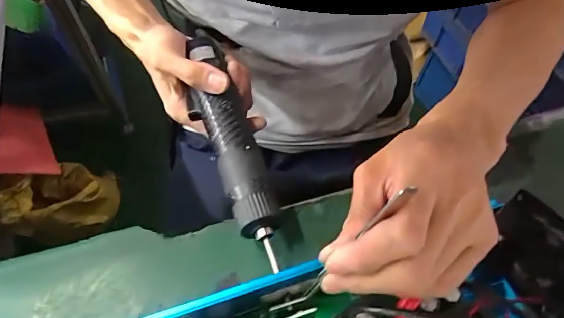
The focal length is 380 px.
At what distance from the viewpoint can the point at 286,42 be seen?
406 millimetres

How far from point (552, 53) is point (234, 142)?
0.270 meters

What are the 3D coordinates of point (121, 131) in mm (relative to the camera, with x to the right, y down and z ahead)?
(-497, -85, 1168)

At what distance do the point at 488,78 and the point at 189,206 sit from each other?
1.191 ft

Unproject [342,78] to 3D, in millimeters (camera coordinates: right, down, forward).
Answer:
(72, -96, 446)

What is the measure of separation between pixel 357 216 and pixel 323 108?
252mm

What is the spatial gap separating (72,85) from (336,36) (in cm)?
94.0

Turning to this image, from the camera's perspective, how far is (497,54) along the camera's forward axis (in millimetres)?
308

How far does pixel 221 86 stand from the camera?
29.7cm

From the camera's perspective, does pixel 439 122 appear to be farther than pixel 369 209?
Yes

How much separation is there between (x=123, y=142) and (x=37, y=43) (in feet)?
1.128

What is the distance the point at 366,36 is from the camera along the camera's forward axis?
0.394 meters

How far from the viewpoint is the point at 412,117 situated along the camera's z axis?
548 millimetres

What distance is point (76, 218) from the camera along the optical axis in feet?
3.148

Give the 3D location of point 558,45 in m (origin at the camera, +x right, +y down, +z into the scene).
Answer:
(0.231, -0.095, 0.313)

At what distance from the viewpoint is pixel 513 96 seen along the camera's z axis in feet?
0.936

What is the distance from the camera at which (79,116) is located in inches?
42.88

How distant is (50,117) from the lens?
105.9cm

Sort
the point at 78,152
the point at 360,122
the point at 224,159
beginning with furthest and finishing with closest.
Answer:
1. the point at 78,152
2. the point at 360,122
3. the point at 224,159

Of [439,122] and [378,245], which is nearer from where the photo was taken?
[378,245]

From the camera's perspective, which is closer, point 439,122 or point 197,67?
point 439,122

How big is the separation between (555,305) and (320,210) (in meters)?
0.160

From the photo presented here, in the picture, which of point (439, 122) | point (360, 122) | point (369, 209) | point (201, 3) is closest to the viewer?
point (369, 209)
